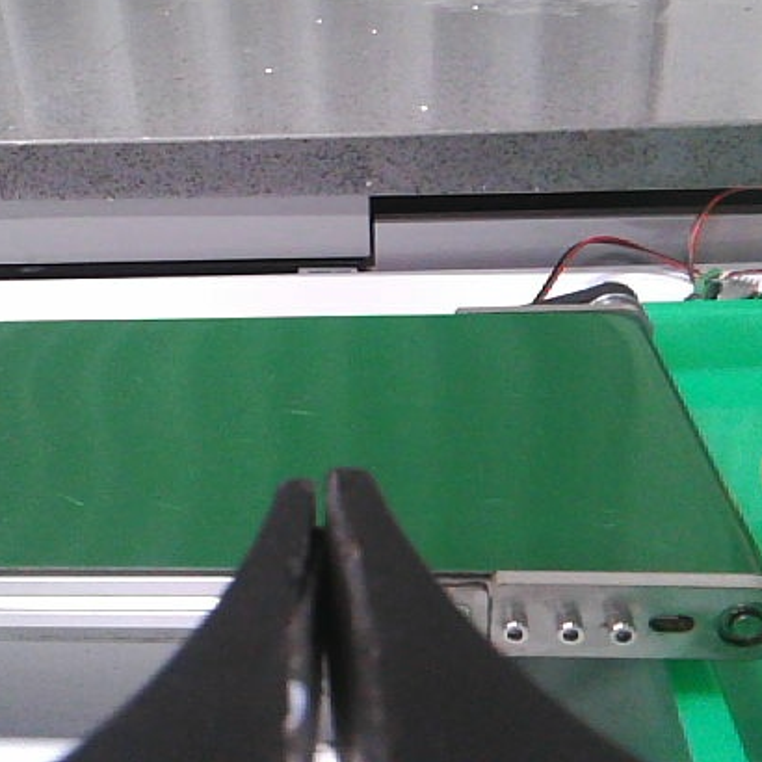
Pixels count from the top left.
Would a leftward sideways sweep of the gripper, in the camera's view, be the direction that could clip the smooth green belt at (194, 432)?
yes

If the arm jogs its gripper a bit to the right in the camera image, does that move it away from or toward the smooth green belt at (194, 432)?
away from

